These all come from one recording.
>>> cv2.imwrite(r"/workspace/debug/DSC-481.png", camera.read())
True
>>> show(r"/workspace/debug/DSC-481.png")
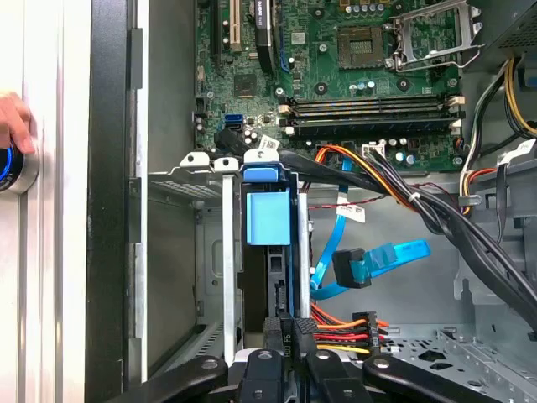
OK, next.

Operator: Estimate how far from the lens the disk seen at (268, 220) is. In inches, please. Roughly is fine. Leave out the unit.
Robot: 7
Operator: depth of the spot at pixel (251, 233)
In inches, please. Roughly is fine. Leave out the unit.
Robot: 6
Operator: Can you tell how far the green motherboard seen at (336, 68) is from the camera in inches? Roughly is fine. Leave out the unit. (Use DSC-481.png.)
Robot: 12
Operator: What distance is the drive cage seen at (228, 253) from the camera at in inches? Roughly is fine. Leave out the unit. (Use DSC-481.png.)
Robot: 7
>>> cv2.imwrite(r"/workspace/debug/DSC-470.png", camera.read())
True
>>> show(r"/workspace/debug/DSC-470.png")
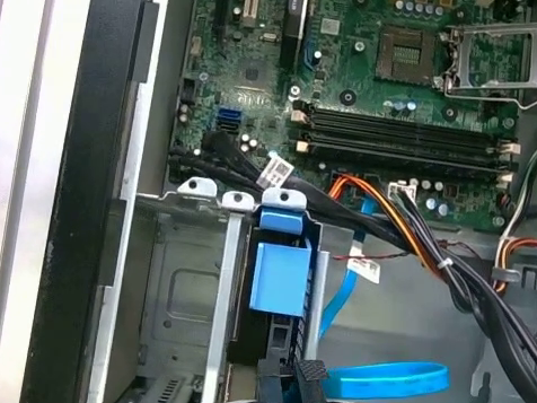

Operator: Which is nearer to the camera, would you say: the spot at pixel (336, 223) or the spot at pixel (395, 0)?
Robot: spot at pixel (336, 223)
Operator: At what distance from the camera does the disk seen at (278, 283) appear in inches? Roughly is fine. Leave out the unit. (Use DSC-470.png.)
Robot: 7
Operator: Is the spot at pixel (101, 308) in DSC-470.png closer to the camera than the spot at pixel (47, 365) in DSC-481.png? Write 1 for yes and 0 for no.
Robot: 1
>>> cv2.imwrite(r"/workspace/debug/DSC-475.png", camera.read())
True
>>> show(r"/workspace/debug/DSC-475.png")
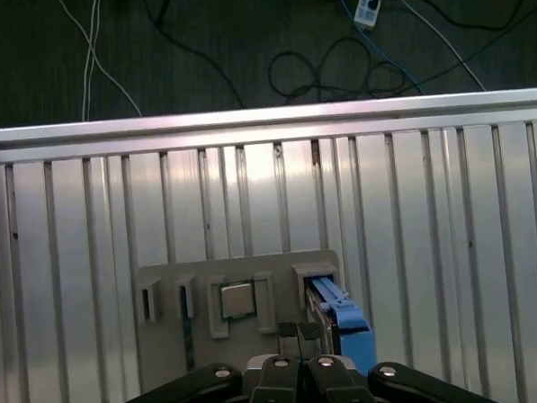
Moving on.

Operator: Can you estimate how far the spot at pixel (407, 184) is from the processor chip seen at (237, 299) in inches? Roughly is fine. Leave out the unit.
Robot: 9
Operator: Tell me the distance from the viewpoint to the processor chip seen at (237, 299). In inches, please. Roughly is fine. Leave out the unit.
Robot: 14
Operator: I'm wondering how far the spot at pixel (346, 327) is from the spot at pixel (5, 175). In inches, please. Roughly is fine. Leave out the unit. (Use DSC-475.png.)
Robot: 15
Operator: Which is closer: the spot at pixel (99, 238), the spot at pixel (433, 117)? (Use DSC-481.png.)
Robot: spot at pixel (99, 238)
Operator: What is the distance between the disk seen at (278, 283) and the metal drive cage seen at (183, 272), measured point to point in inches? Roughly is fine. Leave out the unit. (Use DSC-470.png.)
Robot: 7
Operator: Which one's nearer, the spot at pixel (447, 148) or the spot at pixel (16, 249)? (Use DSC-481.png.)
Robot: spot at pixel (447, 148)
